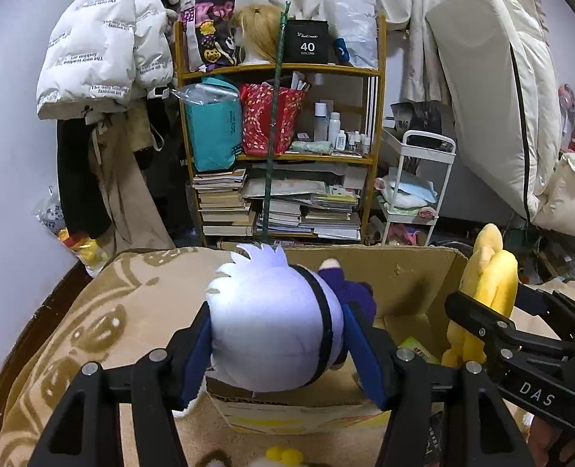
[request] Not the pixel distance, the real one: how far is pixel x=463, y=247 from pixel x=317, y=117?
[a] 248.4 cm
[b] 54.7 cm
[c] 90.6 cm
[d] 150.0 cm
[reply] c
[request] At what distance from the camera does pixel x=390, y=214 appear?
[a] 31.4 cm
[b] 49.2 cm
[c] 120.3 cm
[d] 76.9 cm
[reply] d
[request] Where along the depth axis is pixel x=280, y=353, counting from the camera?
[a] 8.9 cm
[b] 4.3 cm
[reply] a
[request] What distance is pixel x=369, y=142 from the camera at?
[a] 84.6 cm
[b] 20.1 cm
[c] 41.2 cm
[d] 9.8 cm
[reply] a
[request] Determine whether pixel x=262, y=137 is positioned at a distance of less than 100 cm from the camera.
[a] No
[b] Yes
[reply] b
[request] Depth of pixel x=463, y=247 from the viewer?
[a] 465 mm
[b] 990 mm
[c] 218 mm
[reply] b
